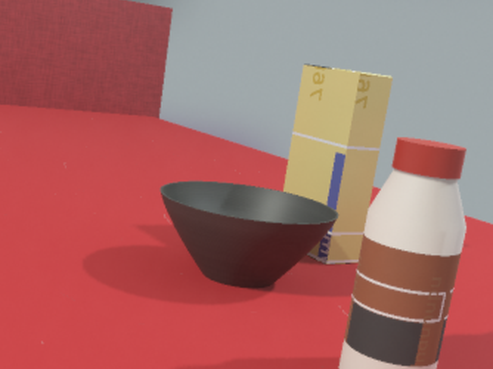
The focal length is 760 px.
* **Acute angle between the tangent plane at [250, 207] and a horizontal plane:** 59°
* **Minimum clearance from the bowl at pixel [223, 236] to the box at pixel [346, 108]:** 1.2 in
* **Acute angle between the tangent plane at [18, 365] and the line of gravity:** 90°
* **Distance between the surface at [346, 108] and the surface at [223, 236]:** 6.0 in
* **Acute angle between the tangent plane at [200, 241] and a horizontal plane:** 56°
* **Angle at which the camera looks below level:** 10°
